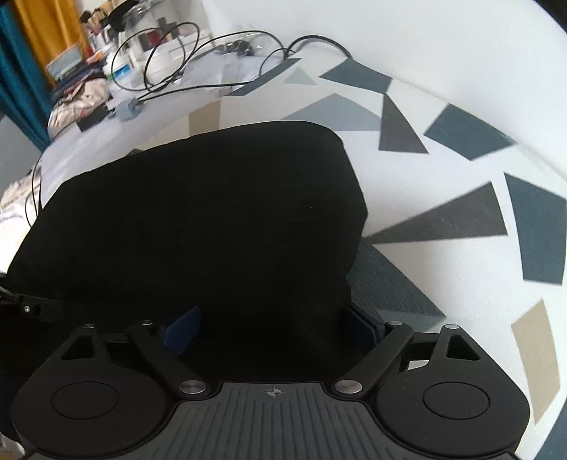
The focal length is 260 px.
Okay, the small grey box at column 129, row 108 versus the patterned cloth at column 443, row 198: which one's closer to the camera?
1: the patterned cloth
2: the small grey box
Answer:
1
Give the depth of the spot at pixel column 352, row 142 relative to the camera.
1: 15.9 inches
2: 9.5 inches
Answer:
2
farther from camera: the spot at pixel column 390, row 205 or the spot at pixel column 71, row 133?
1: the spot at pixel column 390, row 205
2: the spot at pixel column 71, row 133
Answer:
2
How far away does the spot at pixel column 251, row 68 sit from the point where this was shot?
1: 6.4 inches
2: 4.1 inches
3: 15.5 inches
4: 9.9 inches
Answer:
3
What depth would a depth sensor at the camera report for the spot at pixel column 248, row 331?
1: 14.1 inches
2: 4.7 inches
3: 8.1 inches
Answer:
2
